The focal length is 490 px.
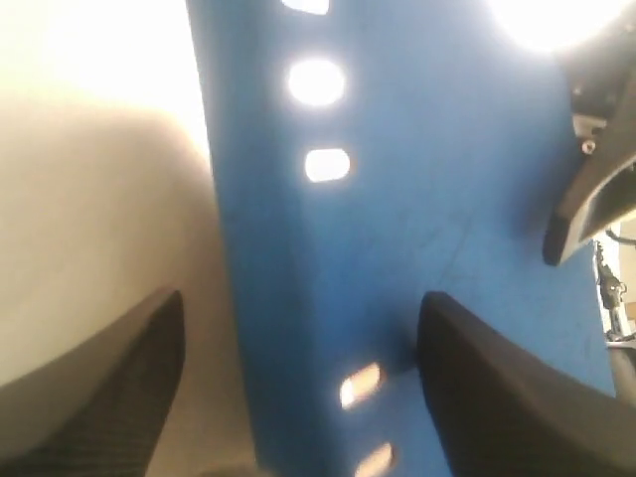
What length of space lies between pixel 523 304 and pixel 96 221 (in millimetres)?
141

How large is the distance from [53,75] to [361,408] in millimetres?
135

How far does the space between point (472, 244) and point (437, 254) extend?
0.02 meters

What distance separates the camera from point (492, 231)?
0.514 ft

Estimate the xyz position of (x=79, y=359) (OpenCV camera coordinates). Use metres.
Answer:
(-0.038, 0.023, 0.079)

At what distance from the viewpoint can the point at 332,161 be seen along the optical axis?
0.369 ft

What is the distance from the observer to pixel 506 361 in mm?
85

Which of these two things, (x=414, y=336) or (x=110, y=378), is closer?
(x=110, y=378)

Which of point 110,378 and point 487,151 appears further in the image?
point 487,151

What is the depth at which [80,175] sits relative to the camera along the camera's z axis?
0.15 metres

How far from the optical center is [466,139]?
0.495ft

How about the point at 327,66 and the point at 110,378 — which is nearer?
the point at 110,378

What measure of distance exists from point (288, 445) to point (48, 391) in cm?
6.0

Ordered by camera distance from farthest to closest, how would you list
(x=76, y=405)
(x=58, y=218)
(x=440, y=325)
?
(x=58, y=218)
(x=440, y=325)
(x=76, y=405)

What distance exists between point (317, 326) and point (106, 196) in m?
0.09

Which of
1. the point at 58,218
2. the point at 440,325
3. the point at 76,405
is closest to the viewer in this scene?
the point at 76,405

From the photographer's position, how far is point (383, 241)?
121mm

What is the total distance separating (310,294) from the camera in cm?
10.6

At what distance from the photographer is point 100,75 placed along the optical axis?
0.570ft

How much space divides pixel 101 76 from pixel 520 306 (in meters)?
0.16

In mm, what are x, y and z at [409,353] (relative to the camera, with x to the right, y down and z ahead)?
(24, 35, 124)

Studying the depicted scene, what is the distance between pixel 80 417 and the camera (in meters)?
0.06

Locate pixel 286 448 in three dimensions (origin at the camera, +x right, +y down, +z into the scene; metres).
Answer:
(-0.007, 0.053, 0.112)
